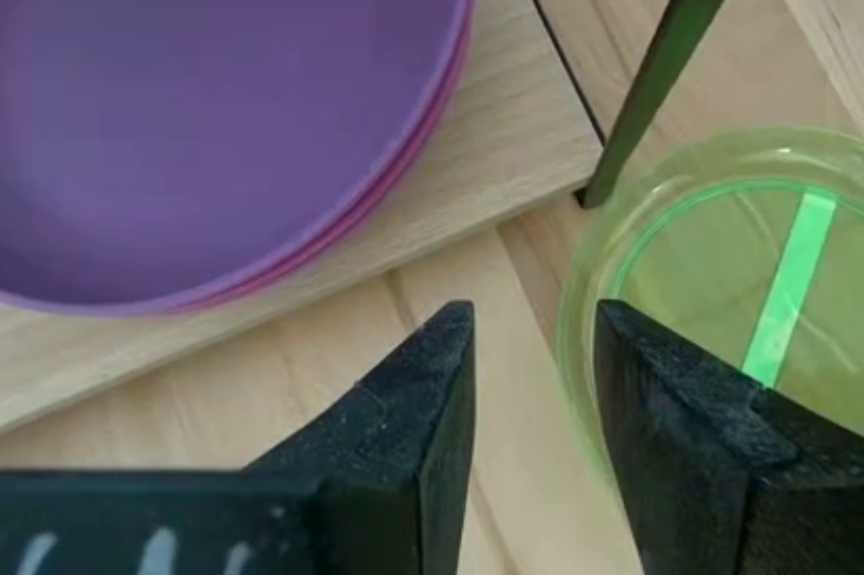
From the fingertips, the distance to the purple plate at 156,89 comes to 18 cm.
